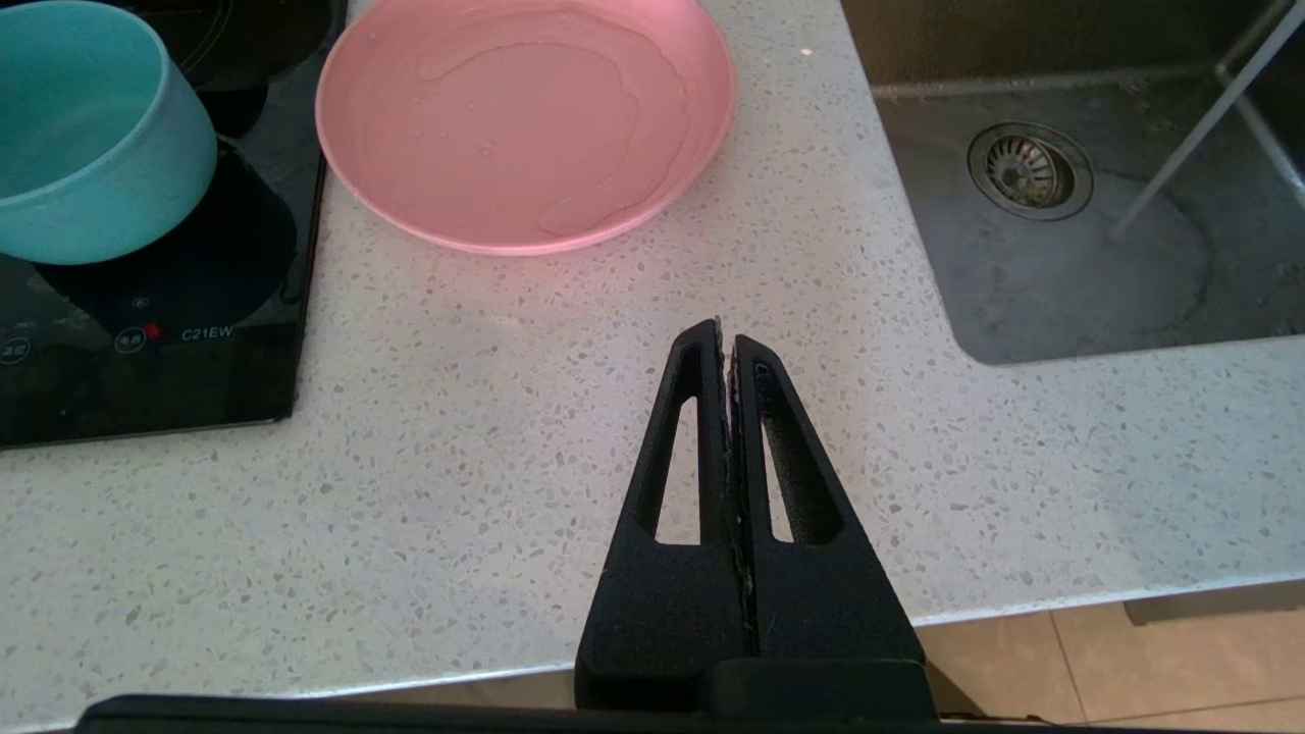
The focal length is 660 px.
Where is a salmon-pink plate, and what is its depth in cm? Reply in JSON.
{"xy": [525, 117], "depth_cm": 35.2}
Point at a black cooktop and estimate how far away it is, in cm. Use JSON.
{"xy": [154, 336], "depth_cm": 29.1}
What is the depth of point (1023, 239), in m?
0.596
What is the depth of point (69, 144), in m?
0.323
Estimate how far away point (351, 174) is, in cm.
30.6
